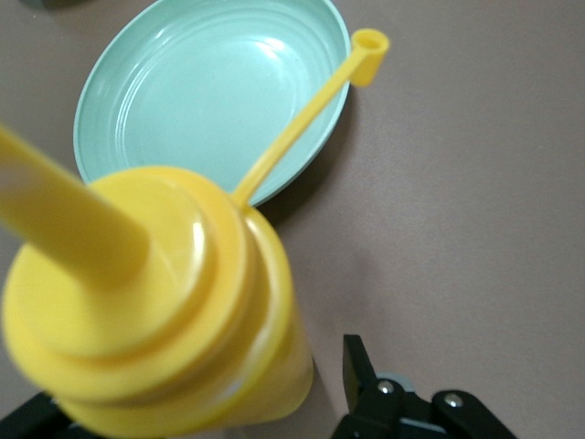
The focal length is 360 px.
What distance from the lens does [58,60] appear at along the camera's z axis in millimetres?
326

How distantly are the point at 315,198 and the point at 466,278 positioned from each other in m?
0.093

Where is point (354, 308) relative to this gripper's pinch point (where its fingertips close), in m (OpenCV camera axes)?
(0.042, -0.013, 0.024)

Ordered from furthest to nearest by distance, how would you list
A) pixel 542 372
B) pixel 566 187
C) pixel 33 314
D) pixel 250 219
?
pixel 566 187 > pixel 542 372 > pixel 250 219 > pixel 33 314

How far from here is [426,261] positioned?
18.6 centimetres

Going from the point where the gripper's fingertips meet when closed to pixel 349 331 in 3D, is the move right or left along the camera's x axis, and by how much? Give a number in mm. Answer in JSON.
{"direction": "right", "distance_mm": 39}

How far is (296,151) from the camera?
0.700ft

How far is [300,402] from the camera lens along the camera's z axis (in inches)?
6.81

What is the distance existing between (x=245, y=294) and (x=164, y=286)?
0.014 meters

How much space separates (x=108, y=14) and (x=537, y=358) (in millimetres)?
420

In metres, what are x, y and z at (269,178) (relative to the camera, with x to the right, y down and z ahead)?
(-0.015, -0.025, 0.210)

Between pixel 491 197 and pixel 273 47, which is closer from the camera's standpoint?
pixel 491 197

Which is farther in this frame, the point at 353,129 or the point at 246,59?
the point at 246,59

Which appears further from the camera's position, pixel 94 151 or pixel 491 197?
pixel 94 151

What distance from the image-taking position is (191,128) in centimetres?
25.0

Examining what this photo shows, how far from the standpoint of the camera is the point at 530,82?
202mm

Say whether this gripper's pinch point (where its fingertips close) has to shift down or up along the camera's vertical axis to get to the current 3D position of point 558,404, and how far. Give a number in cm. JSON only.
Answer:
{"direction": "down", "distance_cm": 2.0}

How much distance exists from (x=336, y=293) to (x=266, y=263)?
0.407ft

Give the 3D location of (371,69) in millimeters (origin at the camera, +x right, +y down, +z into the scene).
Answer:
(22, -45, 103)

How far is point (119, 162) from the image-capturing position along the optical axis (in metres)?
0.250

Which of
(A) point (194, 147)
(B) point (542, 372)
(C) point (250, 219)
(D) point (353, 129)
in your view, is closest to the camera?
(C) point (250, 219)

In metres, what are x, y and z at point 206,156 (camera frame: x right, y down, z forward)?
(-0.060, -0.043, 0.238)

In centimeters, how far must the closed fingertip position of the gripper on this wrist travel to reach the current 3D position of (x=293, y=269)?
5.2

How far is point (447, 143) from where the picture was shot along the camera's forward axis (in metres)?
0.203

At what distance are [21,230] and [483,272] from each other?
18.7 centimetres

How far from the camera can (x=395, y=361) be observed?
17.4 cm

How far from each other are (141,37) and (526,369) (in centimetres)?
32.8
